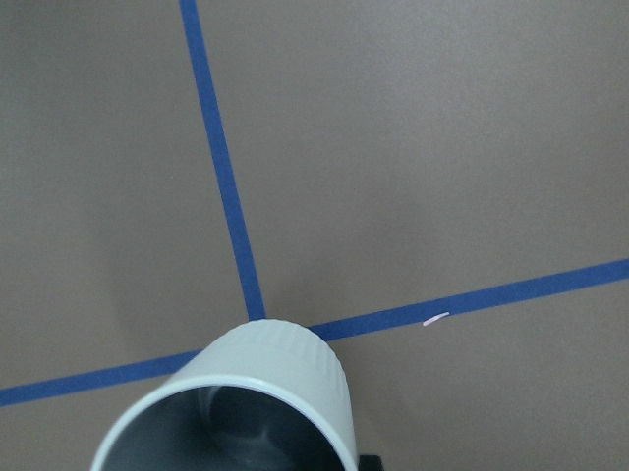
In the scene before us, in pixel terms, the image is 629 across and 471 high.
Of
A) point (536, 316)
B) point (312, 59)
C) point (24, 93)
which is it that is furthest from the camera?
point (24, 93)

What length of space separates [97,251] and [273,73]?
0.147m

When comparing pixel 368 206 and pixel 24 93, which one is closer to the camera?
pixel 368 206

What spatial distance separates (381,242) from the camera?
24.8 cm

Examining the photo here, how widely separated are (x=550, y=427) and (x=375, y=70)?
0.211 meters

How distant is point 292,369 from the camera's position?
15.7cm

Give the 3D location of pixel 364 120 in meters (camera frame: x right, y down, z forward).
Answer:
(0.027, -0.064, 0.253)

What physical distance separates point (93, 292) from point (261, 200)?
0.113 metres

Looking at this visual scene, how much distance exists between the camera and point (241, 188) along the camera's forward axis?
10.22 inches

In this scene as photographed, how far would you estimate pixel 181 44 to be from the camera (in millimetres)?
269

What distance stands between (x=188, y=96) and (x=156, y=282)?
110 mm

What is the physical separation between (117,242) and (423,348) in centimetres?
18.4

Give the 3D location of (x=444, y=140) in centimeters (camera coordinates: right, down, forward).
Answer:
(7.0, -5.1, 24.7)

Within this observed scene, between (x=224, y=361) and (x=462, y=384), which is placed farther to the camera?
(x=462, y=384)

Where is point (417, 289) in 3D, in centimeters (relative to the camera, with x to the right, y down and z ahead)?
(5.5, 3.0, 24.4)

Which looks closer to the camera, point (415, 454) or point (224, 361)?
point (224, 361)

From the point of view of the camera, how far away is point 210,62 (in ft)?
0.874

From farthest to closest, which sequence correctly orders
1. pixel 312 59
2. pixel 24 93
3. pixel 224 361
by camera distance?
1. pixel 24 93
2. pixel 312 59
3. pixel 224 361

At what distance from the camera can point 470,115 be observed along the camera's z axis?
24.7cm

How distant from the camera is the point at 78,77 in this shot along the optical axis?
0.276m

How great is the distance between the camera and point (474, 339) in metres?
0.239

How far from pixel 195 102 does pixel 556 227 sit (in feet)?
0.695

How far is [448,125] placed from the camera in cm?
24.8
